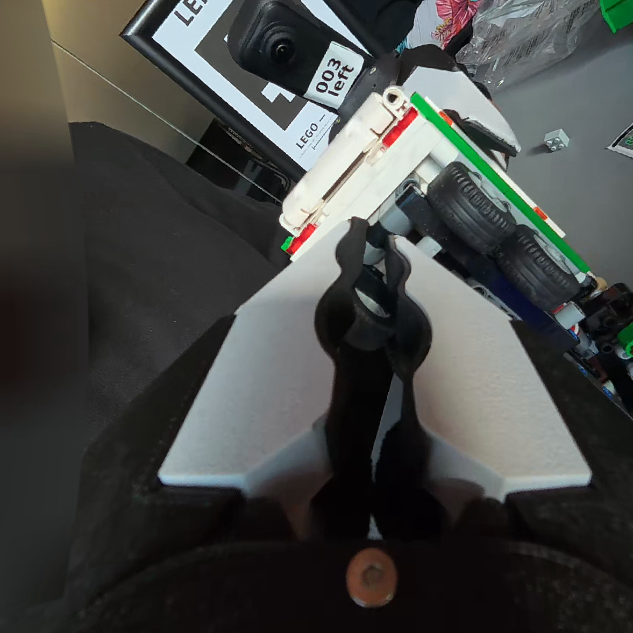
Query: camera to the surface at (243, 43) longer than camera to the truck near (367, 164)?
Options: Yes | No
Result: Yes
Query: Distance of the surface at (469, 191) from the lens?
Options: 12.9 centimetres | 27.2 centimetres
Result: 12.9 centimetres
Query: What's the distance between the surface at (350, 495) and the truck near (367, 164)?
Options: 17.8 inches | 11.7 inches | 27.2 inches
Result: 11.7 inches
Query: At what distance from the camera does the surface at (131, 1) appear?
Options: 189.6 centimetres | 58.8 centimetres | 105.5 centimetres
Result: 189.6 centimetres
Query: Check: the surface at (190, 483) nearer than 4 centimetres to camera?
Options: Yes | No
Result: No
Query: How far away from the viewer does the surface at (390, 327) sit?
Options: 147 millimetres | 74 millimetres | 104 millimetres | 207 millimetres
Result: 147 millimetres
